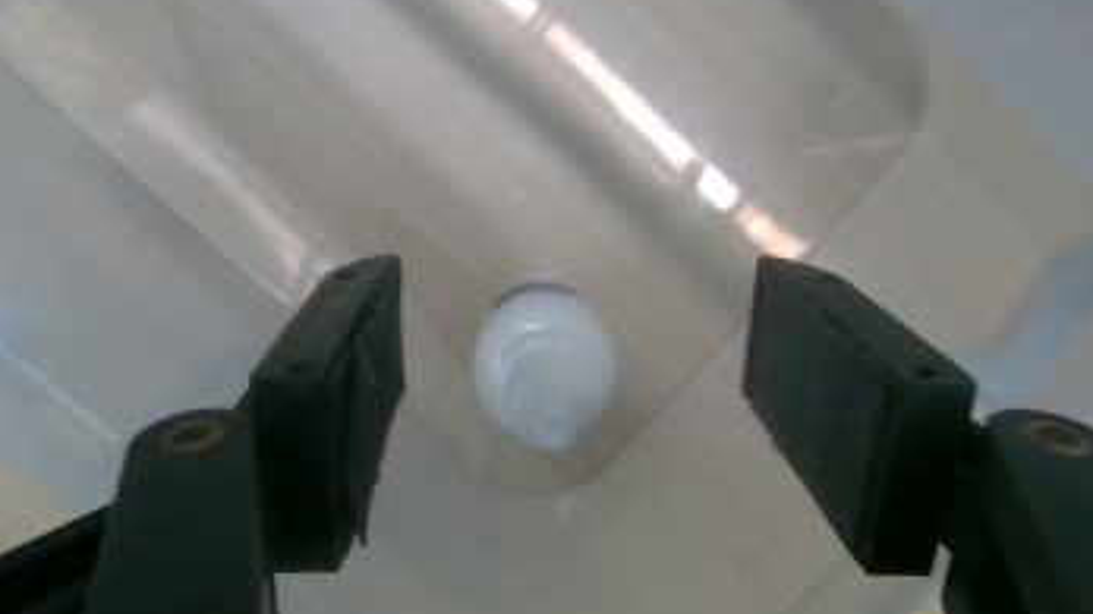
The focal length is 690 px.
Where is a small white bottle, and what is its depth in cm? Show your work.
Position in the image: (543, 360)
Endpoints: (493, 313), (598, 418)
Span in the image = √((598 - 493)² + (418 - 313)²) = 148 px
True span ≈ 3.2 cm
Distance = focal length · true span / span in the image = 690 · 3.2 / 148 = 14.9 cm
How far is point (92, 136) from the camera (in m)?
0.192
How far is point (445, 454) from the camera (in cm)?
20.5
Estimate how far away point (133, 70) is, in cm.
19.0
